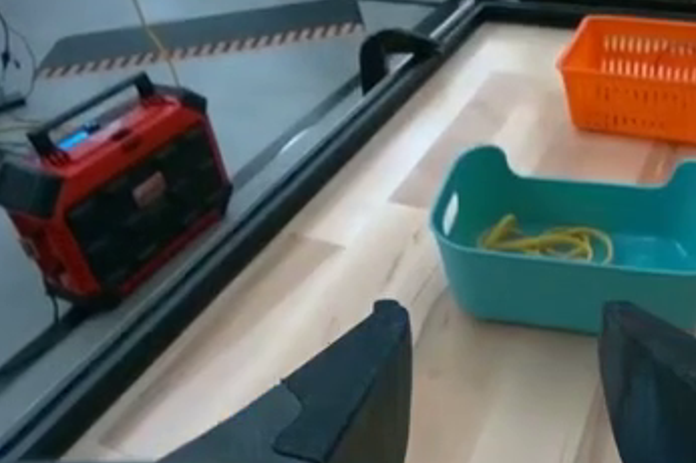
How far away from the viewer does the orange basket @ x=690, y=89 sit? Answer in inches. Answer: 18.3 inches
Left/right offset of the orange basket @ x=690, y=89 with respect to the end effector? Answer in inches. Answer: 6.4 inches to the right
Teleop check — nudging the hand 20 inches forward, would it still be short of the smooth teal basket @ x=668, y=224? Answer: no
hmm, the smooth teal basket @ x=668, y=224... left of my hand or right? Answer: right
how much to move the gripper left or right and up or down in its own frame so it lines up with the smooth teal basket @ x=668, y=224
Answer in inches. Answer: 4.7 inches to the right / 3.2 inches down
